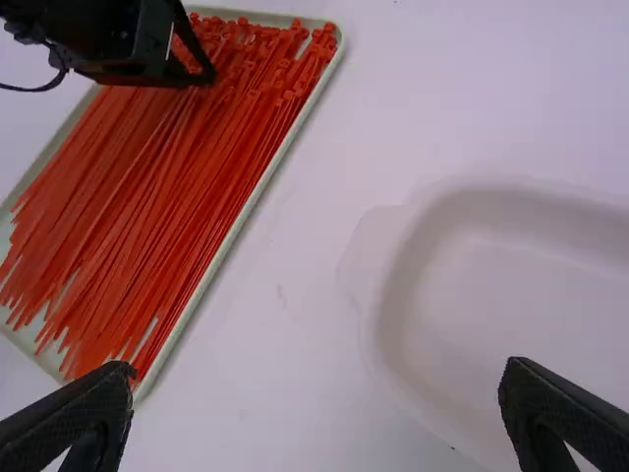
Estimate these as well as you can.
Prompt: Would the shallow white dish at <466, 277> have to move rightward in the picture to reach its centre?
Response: no

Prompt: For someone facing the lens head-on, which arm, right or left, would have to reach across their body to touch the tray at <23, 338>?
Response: left

